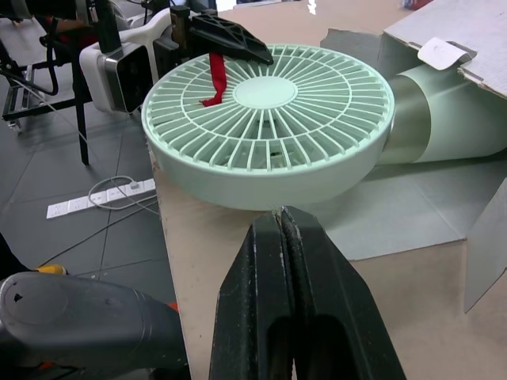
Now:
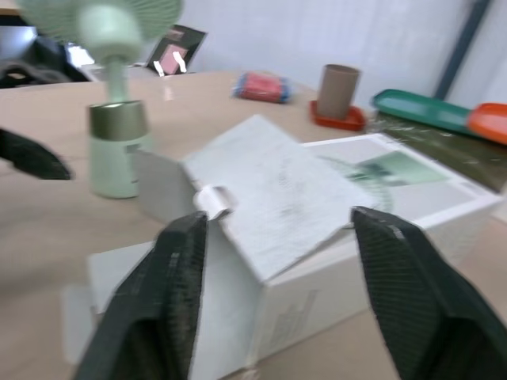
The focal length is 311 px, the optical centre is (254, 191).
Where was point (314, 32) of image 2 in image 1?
out of view
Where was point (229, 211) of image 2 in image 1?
[464, 60]
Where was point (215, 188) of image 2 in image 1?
[441, 42]
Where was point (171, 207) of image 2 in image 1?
hidden
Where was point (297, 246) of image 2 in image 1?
out of view
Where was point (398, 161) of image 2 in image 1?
out of view
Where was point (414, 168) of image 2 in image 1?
out of view
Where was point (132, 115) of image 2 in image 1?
out of view
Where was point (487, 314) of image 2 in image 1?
on the gripper
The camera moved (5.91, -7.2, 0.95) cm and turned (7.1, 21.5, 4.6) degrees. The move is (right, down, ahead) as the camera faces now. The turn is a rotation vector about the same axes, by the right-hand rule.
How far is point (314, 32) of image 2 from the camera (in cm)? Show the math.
In image 1: out of view, so can't triangulate
Depth by eye: about 88.8 cm
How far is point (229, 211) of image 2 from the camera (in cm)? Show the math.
In image 1: (464, 60)
Lens distortion: small
Without the rotation = (464, 60) rotated by (-7.1, -21.5, -4.6) degrees = (311, 110)
Parallax in y = 110 - 211 = -101 px
Pixels from centre = 110 - 191 = -81 px
Depth = (focal length * move down - pixels from centre * move ahead) / parallax = (311 * (-7.2) - (-81) * 0.95) / (-101) = (-2239.2 - (-76.95)) / (-101) = -2162.25 / (-101) = 21.4 cm
